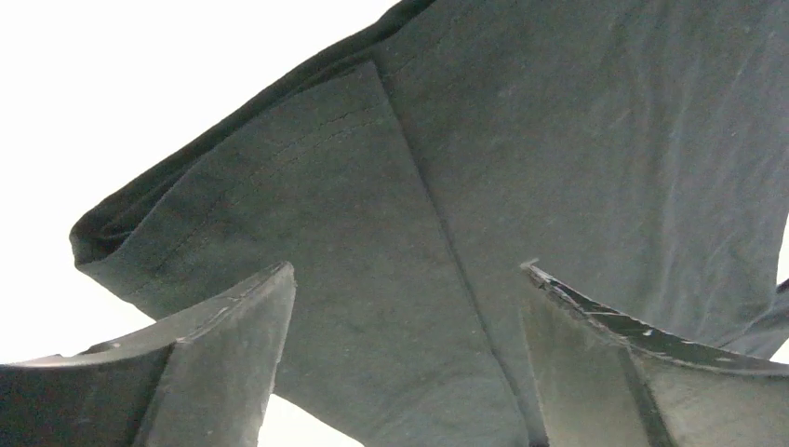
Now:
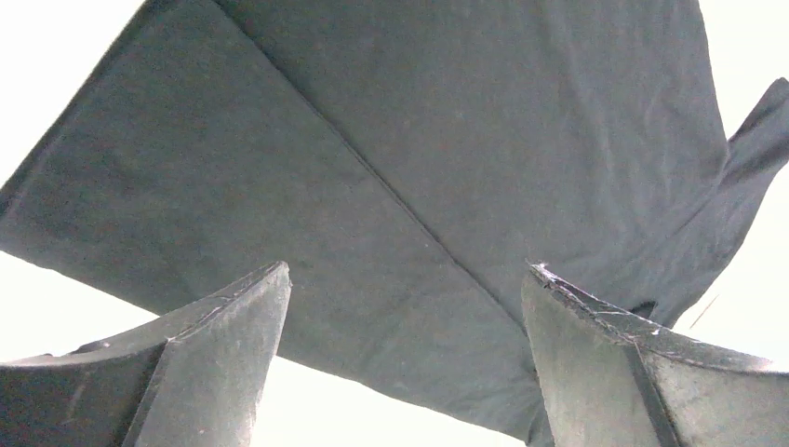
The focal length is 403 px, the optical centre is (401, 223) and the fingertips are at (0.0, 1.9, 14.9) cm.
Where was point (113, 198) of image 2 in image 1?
[211, 242]
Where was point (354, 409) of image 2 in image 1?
out of view
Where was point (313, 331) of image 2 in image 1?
[338, 392]
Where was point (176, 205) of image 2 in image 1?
[264, 255]
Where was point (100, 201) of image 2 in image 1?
[200, 244]
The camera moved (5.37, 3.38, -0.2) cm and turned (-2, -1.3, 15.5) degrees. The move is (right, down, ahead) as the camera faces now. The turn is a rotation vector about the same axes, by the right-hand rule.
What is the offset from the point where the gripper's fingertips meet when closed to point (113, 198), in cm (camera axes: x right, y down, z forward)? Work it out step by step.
Same point in image 1: (211, 242)
Lens distortion: small
With the camera's turn undone = (211, 242) rotated by (2, 1.3, -15.5) degrees = (232, 276)
Shift in x = 232 - 113 = 119 px
Pixels from centre = 232 - 401 = -169 px
Depth = (focal length × move right - pixels from centre × move ahead) / shift = (403 × 5.37 - (-169) × (-0.2)) / 119 = (2164.11 - 33.8) / 119 = 2130.31 / 119 = 17.9 cm
Right of the camera ≈ -13.0 cm
Down from the camera ≈ -1.1 cm
Offset = (right, down, depth) - fingertips = (-13.0, -1.1, 17.9) - (0.0, 1.9, 14.9) = (-13.0, -3.0, 3.0) cm
Between the fingers? no
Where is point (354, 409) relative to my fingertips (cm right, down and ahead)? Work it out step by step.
Same point in image 1: out of view, so can't triangulate
Depth ≈ 32.5 cm
Right of the camera = (x - centre x) × depth / focal length = (354 - 401) × 32.5 / 403 = -3.8 cm
Down from the camera = (y - centre y) × depth / focal length = (409 - 223) × 32.5 / 403 = 15.0 cm
Offset = (right, down, depth) - fingertips = (-3.8, 15.0, 32.5) - (0.0, 1.9, 14.9) = (-3.8, 13.1, 17.6) cm
Between the fingers? no
